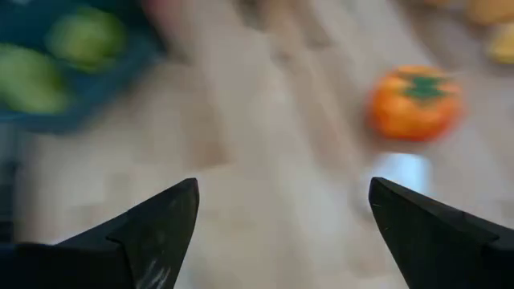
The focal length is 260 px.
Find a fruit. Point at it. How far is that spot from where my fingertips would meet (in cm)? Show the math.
Where the fingertips would meet: pixel (285, 191), depth: about 10.9 cm
Fruit: pixel (414, 104), depth: about 23.1 cm
Ahead = object depth - fingertip depth = 23.1 - 10.9 = 12.2 cm
Right of the fingertips: about 12.7 cm
Down from the fingertips: about -5.6 cm
Total distance = sqrt(ahead^2 + right^2 + down^2) = sqrt(12.2^2 + 12.7^2 + (-5.6)^2) = 18.5 cm
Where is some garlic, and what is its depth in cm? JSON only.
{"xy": [401, 172], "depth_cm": 21.9}
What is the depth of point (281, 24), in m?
0.357
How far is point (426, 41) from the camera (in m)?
0.327
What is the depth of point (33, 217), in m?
0.282
